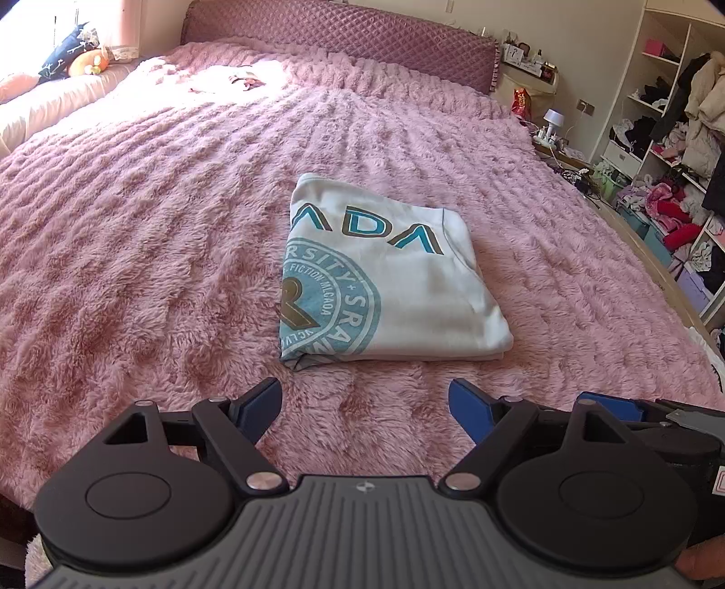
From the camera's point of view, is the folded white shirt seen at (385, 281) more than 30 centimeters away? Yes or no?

Yes.

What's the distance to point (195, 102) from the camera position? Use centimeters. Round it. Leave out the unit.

92

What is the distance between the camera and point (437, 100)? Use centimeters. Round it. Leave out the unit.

147

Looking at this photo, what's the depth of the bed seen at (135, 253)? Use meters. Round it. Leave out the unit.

0.36

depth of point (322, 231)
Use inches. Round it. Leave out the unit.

17

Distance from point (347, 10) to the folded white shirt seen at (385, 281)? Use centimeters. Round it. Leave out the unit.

210

